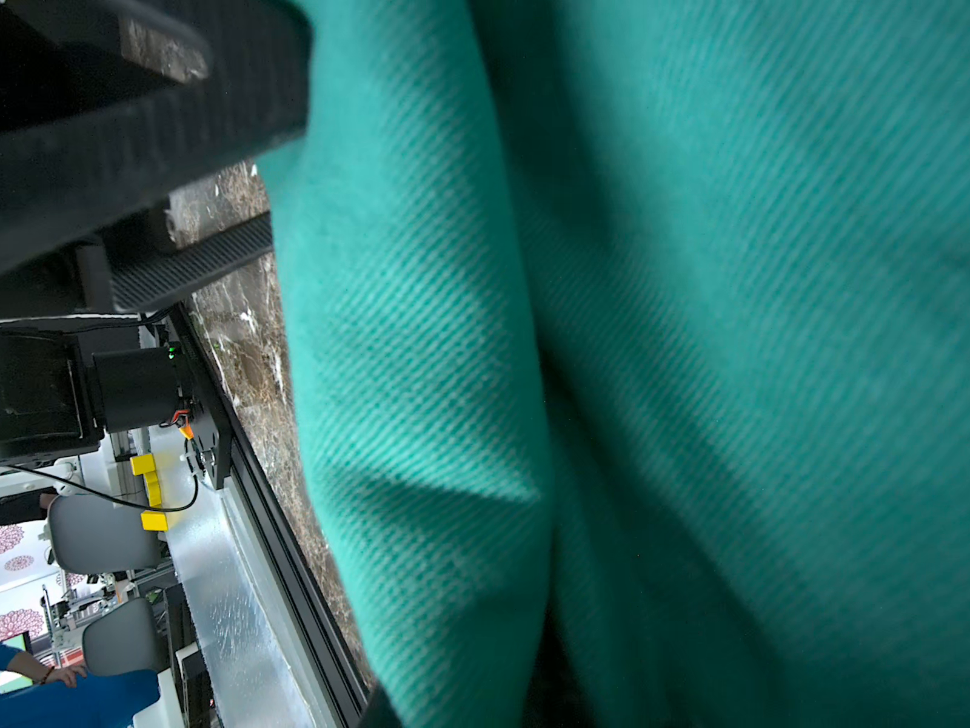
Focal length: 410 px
**Euclidean distance, fingertips → the fabric near (x=666, y=246), in centimeters? Number only.**
8.2

